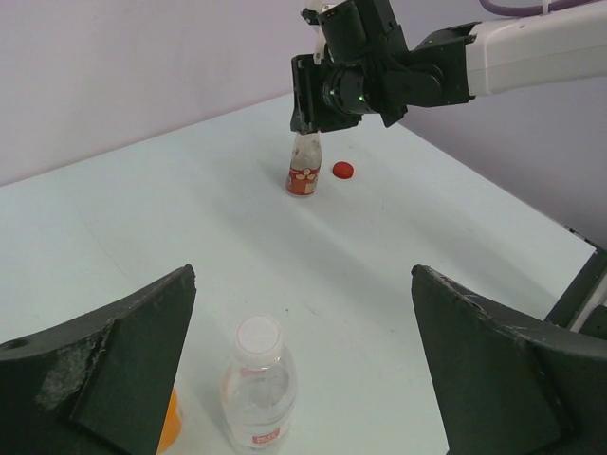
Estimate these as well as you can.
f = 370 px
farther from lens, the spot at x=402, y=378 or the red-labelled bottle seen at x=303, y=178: the red-labelled bottle seen at x=303, y=178
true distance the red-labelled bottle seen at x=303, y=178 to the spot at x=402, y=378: 33.8cm
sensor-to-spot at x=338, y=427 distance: 41.6cm
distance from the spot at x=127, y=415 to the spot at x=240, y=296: 42.1cm
